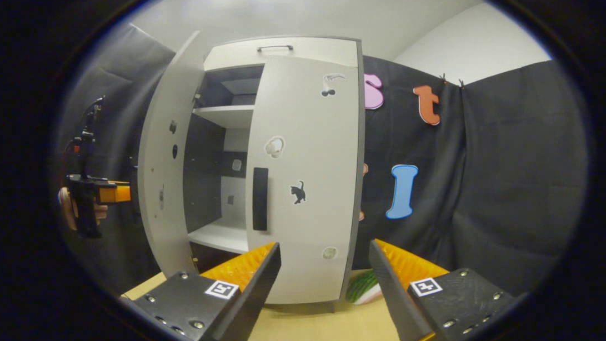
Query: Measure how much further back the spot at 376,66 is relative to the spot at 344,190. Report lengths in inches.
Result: 12.8 inches
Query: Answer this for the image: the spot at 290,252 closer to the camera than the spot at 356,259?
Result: yes
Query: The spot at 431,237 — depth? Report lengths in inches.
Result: 30.7 inches
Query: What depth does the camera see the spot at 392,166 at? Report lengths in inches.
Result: 30.0 inches
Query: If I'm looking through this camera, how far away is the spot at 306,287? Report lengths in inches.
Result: 16.4 inches
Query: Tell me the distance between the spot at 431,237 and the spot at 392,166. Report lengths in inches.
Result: 23.0 inches
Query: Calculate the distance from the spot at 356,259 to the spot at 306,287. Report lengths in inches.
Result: 19.7 inches
